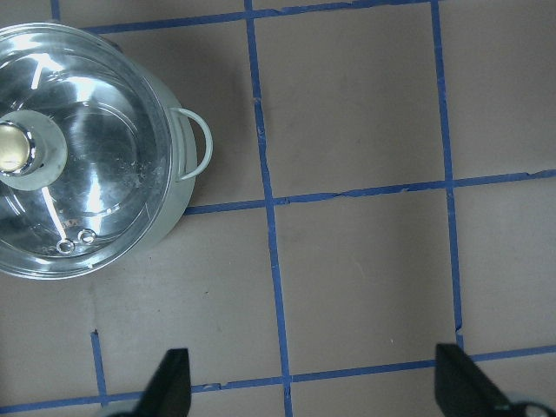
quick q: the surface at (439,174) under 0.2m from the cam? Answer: No.
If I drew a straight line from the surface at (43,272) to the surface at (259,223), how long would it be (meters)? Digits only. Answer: 0.246
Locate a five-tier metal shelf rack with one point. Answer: Five-tier metal shelf rack not found.
